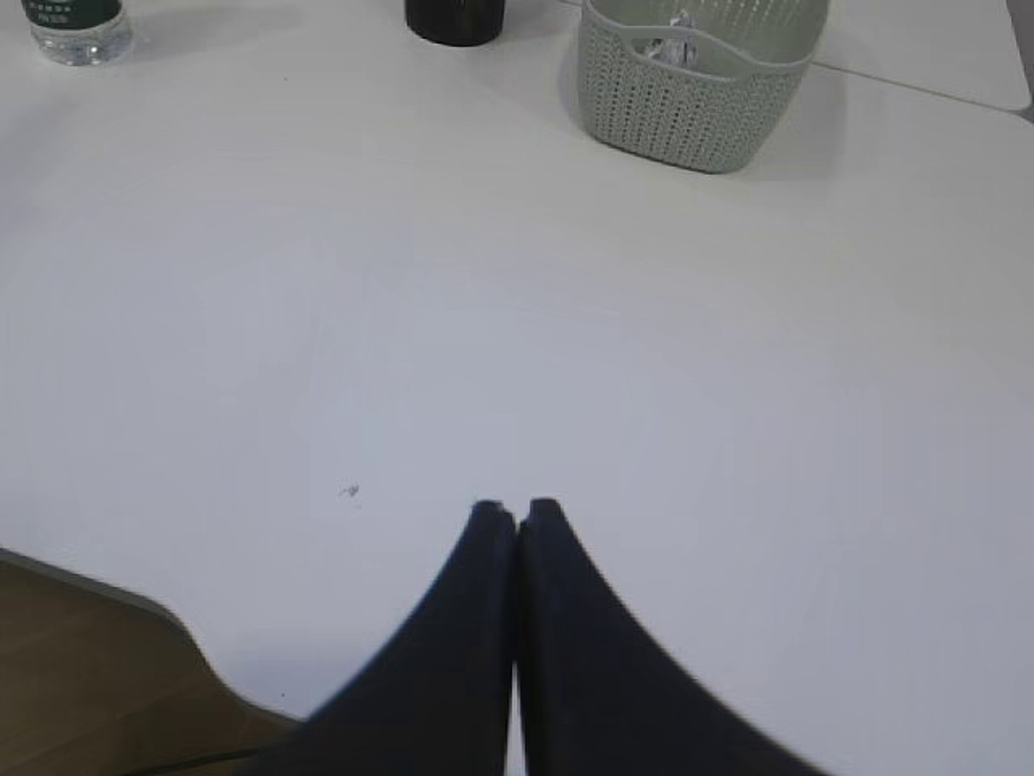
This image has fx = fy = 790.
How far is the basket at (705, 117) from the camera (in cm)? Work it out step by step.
True size ≈ 13.7 cm
Edge pixels: (579, 86), (797, 86)
Size in the image = 797 − 579 = 218 px
Distance from the camera = focal length × true size ÷ size in the image = 790 × 13.7 ÷ 218 = 49.6 cm
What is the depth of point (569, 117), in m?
0.57
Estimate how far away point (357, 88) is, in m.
0.56
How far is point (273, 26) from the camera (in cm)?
60.2
